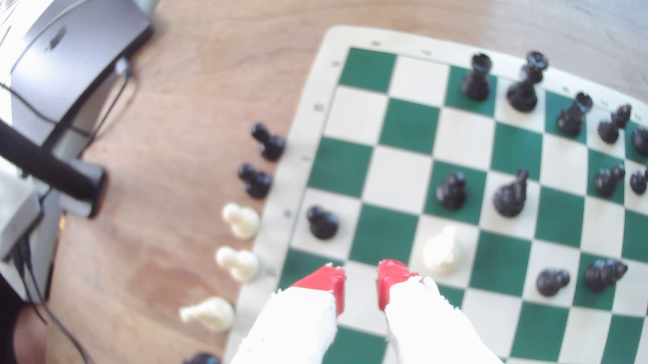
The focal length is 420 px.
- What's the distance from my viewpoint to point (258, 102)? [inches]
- Approximately 11.6 in.
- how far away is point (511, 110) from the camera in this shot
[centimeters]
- Approximately 26.4 cm.
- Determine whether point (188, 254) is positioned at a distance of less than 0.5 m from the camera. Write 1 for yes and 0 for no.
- 1
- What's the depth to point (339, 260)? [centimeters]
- Approximately 24.9 cm.
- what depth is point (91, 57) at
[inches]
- Approximately 13.3 in.
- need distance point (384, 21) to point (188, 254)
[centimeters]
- Approximately 22.9 cm.
